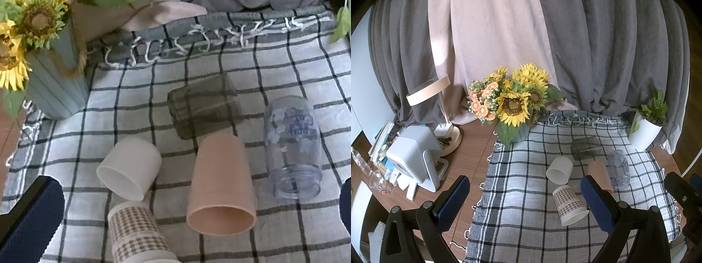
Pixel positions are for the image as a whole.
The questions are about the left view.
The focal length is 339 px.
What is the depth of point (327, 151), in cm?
42.6
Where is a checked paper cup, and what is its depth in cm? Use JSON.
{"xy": [142, 247], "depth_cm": 30.2}
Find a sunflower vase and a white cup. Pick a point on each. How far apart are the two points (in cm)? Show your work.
Sunflower vase: pixel (57, 77), depth ≈ 49.8 cm
White cup: pixel (131, 168), depth ≈ 38.8 cm
Gap in the image plane ≈ 18.0 cm
Depth gap = 49.8 − 38.8 = 11.0 cm
Distance = √(gap in the image plane² + depth gap²) = √(18.0² + 11.0²) = 21.1 cm
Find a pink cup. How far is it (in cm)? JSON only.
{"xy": [221, 193], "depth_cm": 33.5}
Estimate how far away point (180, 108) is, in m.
0.491
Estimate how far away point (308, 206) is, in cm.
37.2
